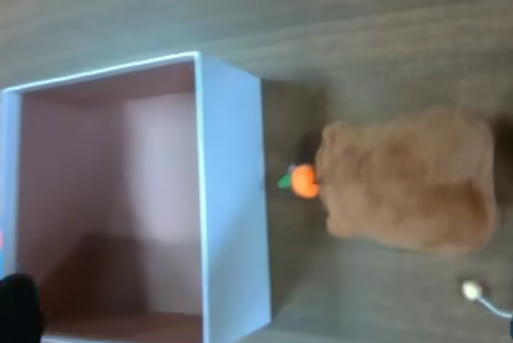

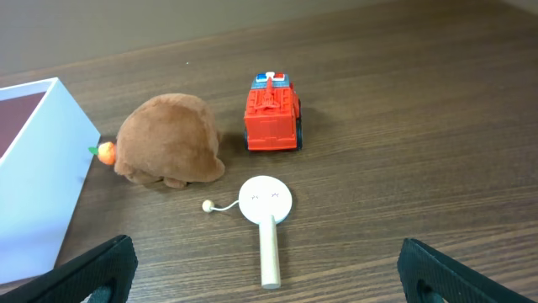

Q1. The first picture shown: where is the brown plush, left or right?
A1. Right.

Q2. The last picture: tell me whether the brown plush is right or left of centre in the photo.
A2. Left.

